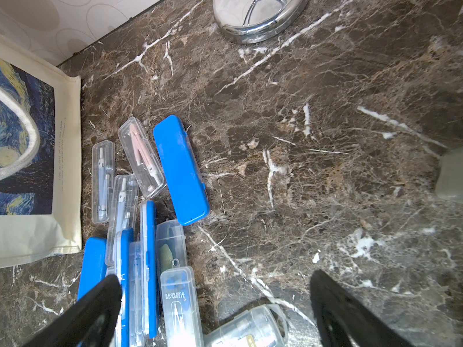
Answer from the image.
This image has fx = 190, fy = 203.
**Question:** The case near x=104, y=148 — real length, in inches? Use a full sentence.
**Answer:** Along its longest axis, the case near x=104, y=148 measures 5.5 inches.

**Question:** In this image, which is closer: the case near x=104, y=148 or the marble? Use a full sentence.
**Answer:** Of the case near x=104, y=148 and the marble, the shallower in depth is the marble.

